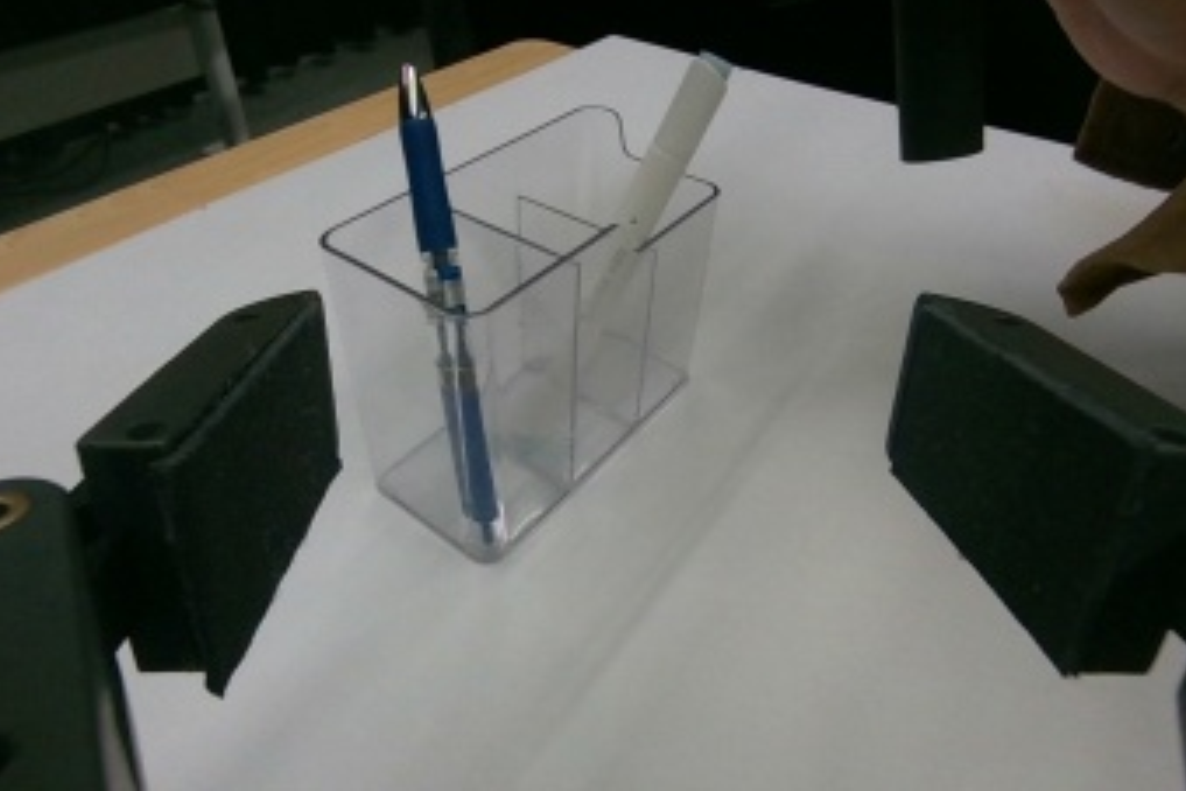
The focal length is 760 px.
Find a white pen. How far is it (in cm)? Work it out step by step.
Pixel: (701, 89)
Edges: (581, 330), (717, 57)
Size in pixels = sqrt((717 - 581)**2 + (330 - 57)**2) = 305 px
Real size ~ 8.6 cm
Depth = focal length * real size / size in pixels = 760 * 8.6 / 305 = 21.4 cm
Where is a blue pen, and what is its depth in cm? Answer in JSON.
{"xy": [418, 127], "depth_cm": 22.1}
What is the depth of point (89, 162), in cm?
196.9
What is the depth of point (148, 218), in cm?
45.6
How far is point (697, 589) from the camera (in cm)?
24.4
